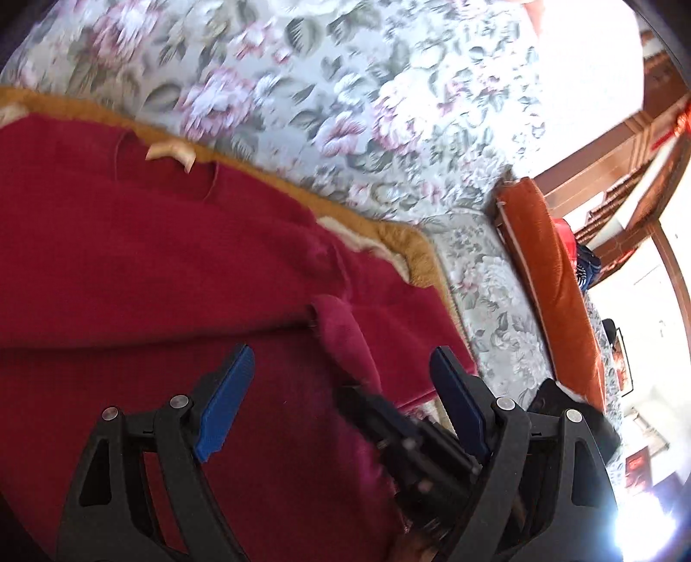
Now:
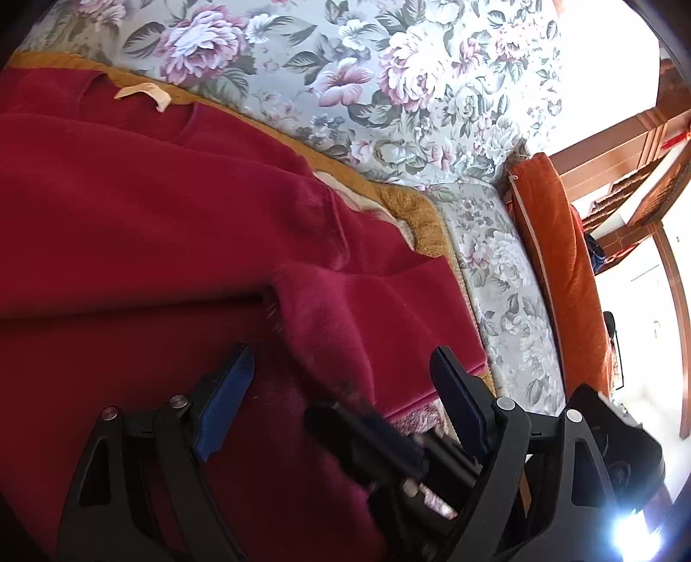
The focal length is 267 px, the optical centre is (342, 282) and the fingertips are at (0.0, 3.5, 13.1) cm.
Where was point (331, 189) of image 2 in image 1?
[333, 236]
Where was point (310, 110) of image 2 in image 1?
[313, 162]
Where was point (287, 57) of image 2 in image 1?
[292, 115]
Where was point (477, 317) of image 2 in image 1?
[468, 336]
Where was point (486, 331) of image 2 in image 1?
[477, 348]
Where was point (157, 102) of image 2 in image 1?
[184, 164]
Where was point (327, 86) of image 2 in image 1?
[327, 139]
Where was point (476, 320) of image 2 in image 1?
[467, 339]
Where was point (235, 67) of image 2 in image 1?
[246, 126]
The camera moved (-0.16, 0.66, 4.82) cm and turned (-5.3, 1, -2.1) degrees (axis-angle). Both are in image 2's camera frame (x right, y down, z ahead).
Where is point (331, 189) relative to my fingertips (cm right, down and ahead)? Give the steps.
In image 1: (333, 236)
Lens distortion: too large to triangulate
Depth by eye ≈ 19.6 cm
Right of the camera ≈ -0.8 cm
Down from the camera ≈ -7.1 cm
From the fingertips = (right, down, depth) − fingertips = (-0.8, -7.1, 19.6) − (0.0, 3.5, 13.1) = (-0.8, -10.6, 6.5) cm
Would closing now pinch that exact spot? no
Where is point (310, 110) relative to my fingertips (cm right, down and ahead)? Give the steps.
In image 1: (313, 162)
Lens distortion: too large to triangulate
Depth by eye ≈ 24.6 cm
Right of the camera ≈ -3.5 cm
Down from the camera ≈ -18.7 cm
From the fingertips = (right, down, depth) − fingertips = (-3.5, -18.7, 24.6) − (0.0, 3.5, 13.1) = (-3.5, -22.2, 11.5) cm
Would closing now pinch that exact spot? no
